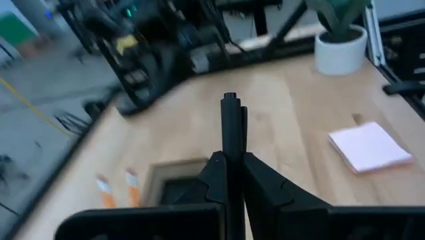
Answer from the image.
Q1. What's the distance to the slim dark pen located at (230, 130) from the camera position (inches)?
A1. Close to 4.0 in.

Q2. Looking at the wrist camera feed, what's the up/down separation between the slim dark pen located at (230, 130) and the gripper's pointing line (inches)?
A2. Looks like 0.7 in up.

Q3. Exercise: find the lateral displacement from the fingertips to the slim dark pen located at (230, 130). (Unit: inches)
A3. Maybe 0.1 in left.

